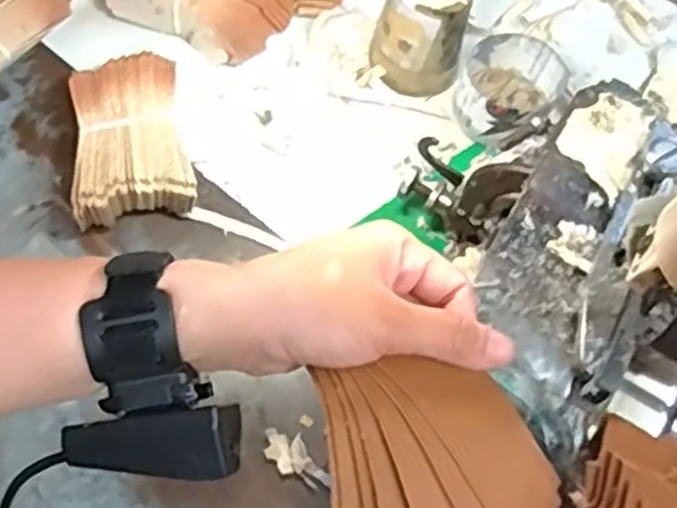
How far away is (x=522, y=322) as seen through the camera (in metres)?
0.37

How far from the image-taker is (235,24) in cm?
55.1

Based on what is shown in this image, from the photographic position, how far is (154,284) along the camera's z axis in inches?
12.18

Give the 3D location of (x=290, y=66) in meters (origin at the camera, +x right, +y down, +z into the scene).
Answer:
(-0.036, -0.140, 0.578)

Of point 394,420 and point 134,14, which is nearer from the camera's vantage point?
point 394,420

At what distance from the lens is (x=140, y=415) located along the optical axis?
1.082ft

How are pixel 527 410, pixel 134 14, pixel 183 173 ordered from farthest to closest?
1. pixel 134 14
2. pixel 183 173
3. pixel 527 410

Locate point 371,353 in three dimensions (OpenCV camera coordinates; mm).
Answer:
(13, 39, 322)

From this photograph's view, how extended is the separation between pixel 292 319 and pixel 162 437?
0.07 metres

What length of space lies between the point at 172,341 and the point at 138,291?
23 mm

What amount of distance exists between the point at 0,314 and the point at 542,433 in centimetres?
23.3

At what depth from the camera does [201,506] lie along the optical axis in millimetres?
462

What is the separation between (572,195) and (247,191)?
0.756 feet

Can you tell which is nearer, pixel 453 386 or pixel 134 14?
pixel 453 386

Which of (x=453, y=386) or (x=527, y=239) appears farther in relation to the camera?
(x=527, y=239)

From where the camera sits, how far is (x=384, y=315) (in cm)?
31.4

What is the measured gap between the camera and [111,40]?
587 mm

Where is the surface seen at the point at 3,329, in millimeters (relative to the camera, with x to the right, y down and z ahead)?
(-126, 28, 296)

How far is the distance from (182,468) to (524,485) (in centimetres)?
13.6

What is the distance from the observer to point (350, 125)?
566mm

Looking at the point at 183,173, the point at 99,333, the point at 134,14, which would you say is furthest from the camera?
the point at 134,14

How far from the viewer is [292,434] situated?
477 millimetres
